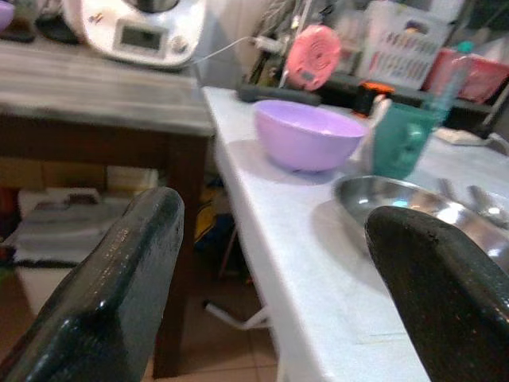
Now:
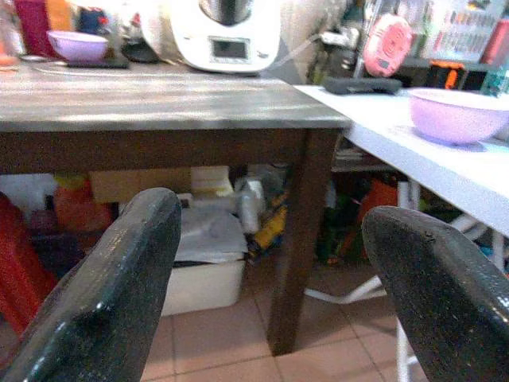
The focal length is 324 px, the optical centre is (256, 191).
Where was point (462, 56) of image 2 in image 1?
[400, 81]
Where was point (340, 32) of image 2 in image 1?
[277, 37]
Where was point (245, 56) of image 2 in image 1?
[157, 48]
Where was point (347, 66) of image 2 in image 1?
[275, 74]
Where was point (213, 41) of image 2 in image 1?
[124, 26]
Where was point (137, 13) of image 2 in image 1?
out of view
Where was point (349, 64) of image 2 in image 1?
[277, 73]
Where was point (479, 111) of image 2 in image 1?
[309, 131]
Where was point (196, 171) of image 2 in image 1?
[111, 166]
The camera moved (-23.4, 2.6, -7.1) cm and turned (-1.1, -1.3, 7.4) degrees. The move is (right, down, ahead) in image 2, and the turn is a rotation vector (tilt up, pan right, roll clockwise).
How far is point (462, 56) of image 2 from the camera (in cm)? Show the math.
In image 1: (400, 81)
Lens distortion: small
Corrected for the turn = (400, 81) rotated by (1.1, 1.3, -7.4) degrees = (394, 54)
Parallax in x = 394 - 462 = -68 px
Pixels from centre = 394 - 256 = 138 px
Depth = (focal length * move right - pixels from centre * move ahead) / parallax = (324 * (-23.4) - 138 * (-7.1)) / (-68) = (-7581.6 - (-979.8)) / (-68) = -6601.8 / (-68) = 97.1 cm
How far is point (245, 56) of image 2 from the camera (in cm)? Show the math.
In image 1: (157, 48)
Lens distortion: small
Corrected for the turn = (157, 48) rotated by (1.1, 1.3, -7.4) degrees = (146, 55)
Parallax in x = 146 - 245 = -99 px
Pixels from centre = 146 - 256 = -110 px
Depth = (focal length * move right - pixels from centre * move ahead) / parallax = (324 * (-23.4) - (-110) * (-7.1)) / (-99) = (-7581.6 - 781) / (-99) = -8362.6 / (-99) = 84.5 cm
